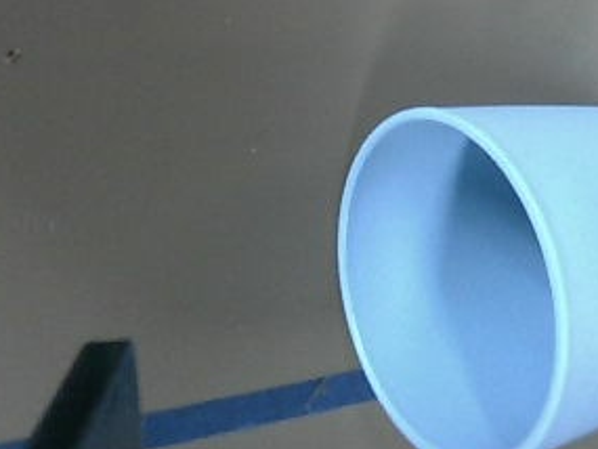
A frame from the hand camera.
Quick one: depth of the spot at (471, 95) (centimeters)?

Around 25.5 centimeters

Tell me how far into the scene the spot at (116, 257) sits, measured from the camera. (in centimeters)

Around 22.9 centimeters

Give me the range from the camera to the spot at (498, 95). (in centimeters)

Around 25.9 centimeters

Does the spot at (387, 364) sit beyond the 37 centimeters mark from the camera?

No

